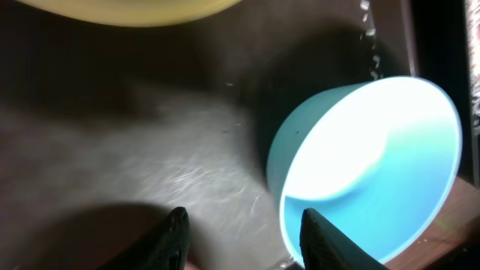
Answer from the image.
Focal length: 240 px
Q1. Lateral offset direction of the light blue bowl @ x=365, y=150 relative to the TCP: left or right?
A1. right

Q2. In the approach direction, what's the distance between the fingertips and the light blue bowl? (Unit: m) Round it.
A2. 0.09

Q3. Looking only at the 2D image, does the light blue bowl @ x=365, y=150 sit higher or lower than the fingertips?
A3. higher

